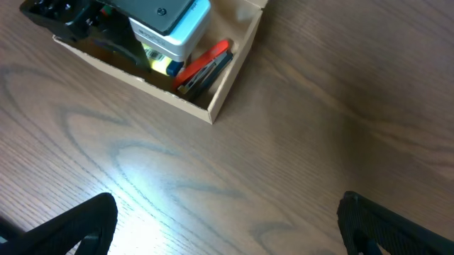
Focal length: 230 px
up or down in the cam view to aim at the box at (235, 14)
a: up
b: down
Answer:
a
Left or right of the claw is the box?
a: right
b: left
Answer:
a
